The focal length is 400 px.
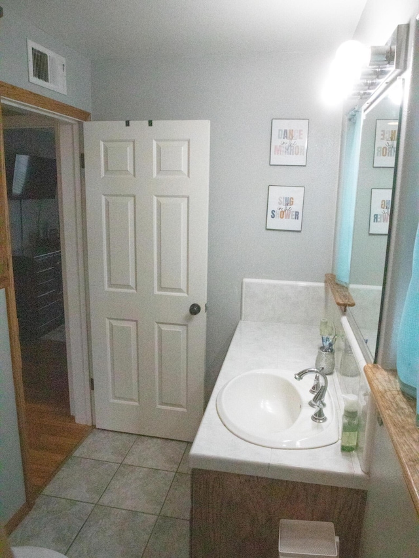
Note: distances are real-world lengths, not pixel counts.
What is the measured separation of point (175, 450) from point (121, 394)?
50 cm

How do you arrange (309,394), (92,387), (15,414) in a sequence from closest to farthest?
1. (309,394)
2. (15,414)
3. (92,387)

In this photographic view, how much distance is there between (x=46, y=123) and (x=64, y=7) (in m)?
0.77

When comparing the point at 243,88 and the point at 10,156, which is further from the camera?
the point at 10,156

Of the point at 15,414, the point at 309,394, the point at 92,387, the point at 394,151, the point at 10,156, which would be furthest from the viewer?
the point at 10,156

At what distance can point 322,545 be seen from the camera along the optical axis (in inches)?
46.0

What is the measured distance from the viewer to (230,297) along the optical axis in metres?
2.55

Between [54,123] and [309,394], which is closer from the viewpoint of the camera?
[309,394]

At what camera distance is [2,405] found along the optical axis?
6.11ft

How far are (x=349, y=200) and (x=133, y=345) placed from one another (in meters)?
1.56

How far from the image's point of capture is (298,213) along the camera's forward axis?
7.76 feet

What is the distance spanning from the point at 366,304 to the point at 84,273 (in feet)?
6.02

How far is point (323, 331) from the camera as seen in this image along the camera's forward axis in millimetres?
2135

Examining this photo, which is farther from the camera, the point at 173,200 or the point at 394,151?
the point at 173,200

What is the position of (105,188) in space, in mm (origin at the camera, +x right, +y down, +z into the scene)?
(-627, -543, 2408)

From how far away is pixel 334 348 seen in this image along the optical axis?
6.44ft

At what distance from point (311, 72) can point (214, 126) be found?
1.98ft

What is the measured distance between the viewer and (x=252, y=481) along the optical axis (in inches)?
49.5

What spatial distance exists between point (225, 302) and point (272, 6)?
1.57m

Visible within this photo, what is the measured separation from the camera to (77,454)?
249cm

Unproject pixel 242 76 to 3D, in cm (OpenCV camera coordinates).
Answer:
(19, -116, 229)

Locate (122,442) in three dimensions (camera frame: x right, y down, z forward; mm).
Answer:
(-565, 1065, 2609)

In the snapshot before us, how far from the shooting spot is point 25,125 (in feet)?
8.09
